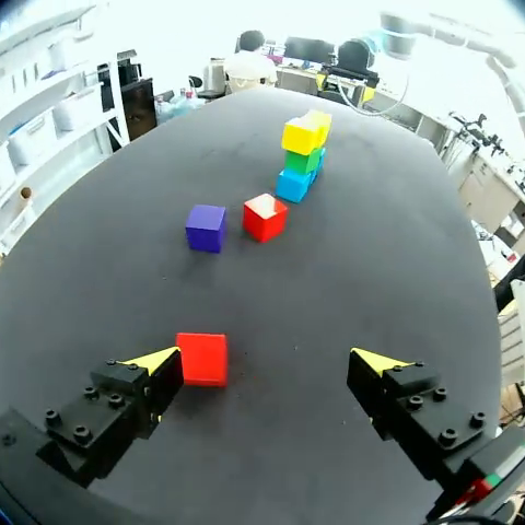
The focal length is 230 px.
**If a robot correctly reported which side of the green cube at pixel 303,164 the purple cube at pixel 206,219 is on, what did it report, left or right?**
left

**If someone pokes the right side of the purple cube at pixel 206,219 from the camera's perspective, does it slide farther or closer with respect to the green cube at pixel 303,164?**
farther

